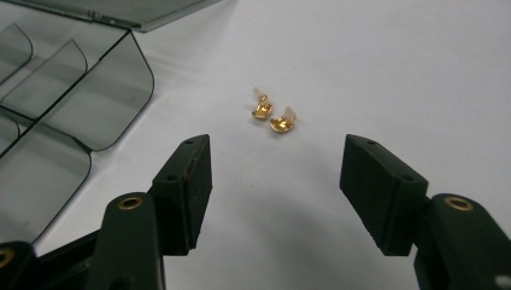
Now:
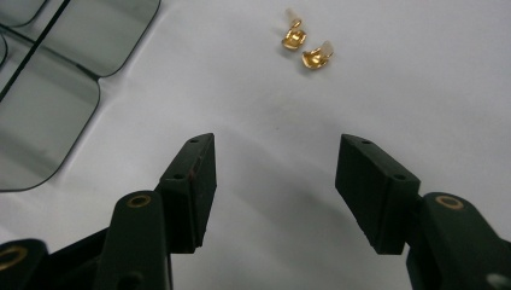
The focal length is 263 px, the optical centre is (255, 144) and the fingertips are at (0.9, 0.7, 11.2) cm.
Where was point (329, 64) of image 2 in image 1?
[294, 127]
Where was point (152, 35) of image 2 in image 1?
[144, 118]
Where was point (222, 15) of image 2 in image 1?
[202, 98]
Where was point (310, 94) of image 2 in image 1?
[280, 154]
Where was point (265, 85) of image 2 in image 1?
[240, 149]
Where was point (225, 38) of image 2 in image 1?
[205, 115]
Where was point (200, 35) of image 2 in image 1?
[184, 115]
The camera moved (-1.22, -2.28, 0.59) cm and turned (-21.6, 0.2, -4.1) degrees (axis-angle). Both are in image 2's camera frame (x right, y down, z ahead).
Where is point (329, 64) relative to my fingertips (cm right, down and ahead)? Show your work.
Same point in image 1: (294, 127)
Lens distortion: small
With the camera's turn undone = (294, 127) rotated by (21.6, -0.2, 4.1) degrees = (302, 23)
Shift in y = 23 - 64 = -41 px
Pixels from centre = 23 - 144 = -121 px
Depth = (focal length * move down - pixels from centre * move ahead) / shift = (263 * (-2.28) - (-121) * 0.59) / (-41) = (-599.64 - (-71.39)) / (-41) = -528.25 / (-41) = 12.9 cm
Right of the camera = (x - centre x) * depth / focal length = (329 - 255) * 12.9 / 263 = 3.6 cm
Down from the camera = (y - centre y) * depth / focal length = (64 - 144) * 12.9 / 263 = -3.9 cm
From the fingertips = (right, down, depth) - fingertips = (3.6, -3.9, 12.9) - (0.9, 0.7, 11.2) = (2.7, -4.6, 1.7) cm
Is that point where the fingertips would close? no
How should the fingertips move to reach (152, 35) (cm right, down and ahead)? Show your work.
Same point in image 1: (144, 118)
Lens distortion: small
With the camera's turn undone = (144, 118) rotated by (21.6, -0.2, 4.1) degrees = (135, -1)
Shift in y = -1 - 35 = -36 px
Pixels from centre = -1 - 144 = -145 px
Depth = (focal length * move down - pixels from centre * move ahead) / shift = (263 * (-2.28) - (-145) * 0.59) / (-36) = (-599.64 - (-85.55)) / (-36) = -514.09 / (-36) = 14.3 cm
Right of the camera = (x - centre x) * depth / focal length = (152 - 255) * 14.3 / 263 = -5.6 cm
Down from the camera = (y - centre y) * depth / focal length = (35 - 144) * 14.3 / 263 = -5.9 cm
From the fingertips = (right, down, depth) - fingertips = (-5.6, -5.9, 14.3) - (0.9, 0.7, 11.2) = (-6.5, -6.6, 3.1) cm
Is that point where the fingertips would close? no
